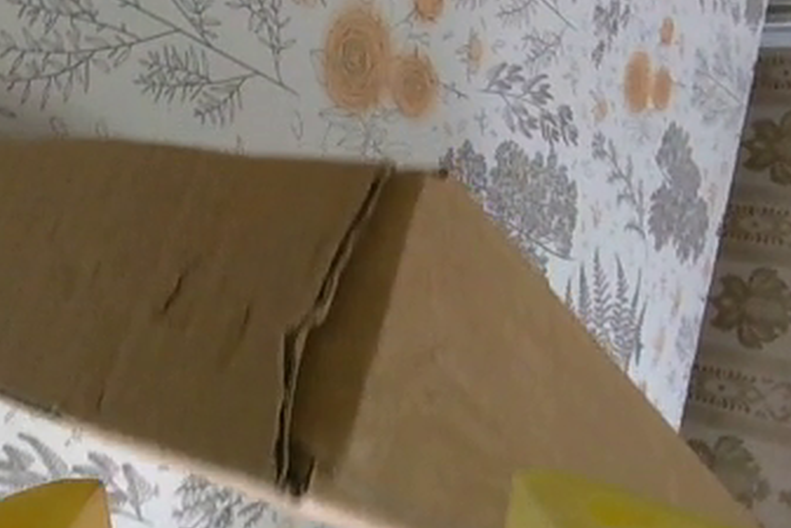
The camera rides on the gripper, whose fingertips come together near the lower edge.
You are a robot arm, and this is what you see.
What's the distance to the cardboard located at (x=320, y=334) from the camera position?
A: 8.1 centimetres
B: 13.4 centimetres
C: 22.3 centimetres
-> B: 13.4 centimetres
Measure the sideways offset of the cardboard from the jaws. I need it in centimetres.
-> 0.2 centimetres right.
